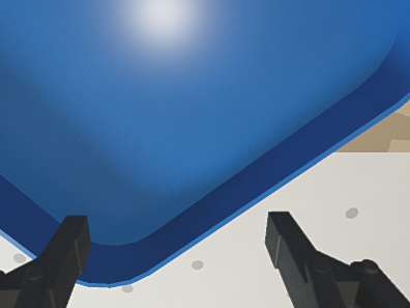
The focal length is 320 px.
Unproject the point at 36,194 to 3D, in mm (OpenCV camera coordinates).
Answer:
(-112, 27, 207)

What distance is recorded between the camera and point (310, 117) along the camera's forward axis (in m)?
0.20

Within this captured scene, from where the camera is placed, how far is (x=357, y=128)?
0.17 metres

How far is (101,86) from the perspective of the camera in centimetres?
18.2

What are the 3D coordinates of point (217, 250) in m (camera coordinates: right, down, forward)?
(0.008, 0.073, 0.244)

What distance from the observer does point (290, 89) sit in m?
0.19

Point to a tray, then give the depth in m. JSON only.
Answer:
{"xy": [137, 54], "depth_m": 0.177}

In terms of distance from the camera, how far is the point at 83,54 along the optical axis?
17.4 centimetres

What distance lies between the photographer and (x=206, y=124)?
19.8 centimetres

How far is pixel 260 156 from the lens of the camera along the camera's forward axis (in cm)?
21.0

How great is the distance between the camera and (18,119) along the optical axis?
185 millimetres
